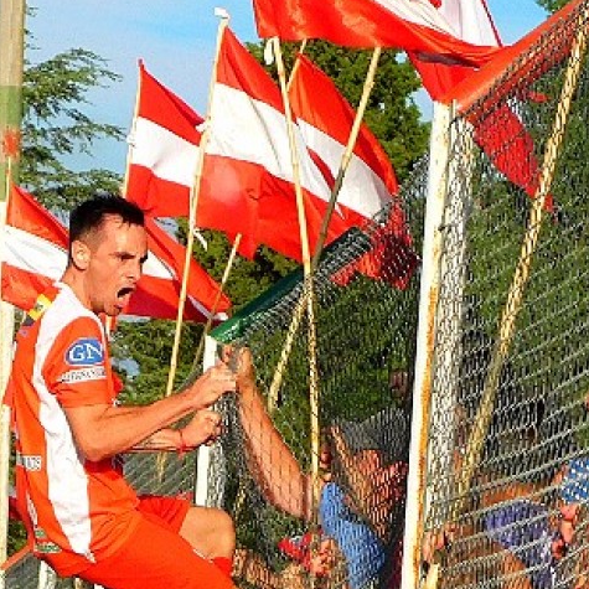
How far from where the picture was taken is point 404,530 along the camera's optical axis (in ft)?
16.7

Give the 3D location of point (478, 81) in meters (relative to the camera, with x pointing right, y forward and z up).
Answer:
(0.40, 5.07, 0.46)

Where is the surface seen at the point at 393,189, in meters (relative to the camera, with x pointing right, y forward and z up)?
(0.42, 9.91, 0.45)

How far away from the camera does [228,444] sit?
7.56 meters

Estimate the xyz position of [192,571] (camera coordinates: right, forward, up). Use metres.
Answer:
(-0.30, 6.91, -0.82)

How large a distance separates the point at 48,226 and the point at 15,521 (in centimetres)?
2341

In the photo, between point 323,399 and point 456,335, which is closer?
point 456,335

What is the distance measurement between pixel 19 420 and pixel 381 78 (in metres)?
21.3

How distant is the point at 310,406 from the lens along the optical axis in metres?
6.39

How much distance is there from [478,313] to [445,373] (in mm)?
200

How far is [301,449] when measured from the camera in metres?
6.66

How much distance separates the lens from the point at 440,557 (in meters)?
4.78

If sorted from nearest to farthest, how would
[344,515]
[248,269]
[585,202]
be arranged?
[585,202], [344,515], [248,269]

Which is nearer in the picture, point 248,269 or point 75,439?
point 75,439

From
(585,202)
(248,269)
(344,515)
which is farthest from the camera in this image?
(248,269)

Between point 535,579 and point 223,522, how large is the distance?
3170 millimetres

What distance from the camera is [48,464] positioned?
23.2 feet

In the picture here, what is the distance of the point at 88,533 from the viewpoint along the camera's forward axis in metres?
6.99

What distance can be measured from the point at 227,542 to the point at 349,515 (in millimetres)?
1418

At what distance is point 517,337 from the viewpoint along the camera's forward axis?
4.46 metres

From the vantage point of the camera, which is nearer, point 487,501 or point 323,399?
point 487,501

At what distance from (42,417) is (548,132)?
305cm

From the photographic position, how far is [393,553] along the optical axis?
5308 millimetres
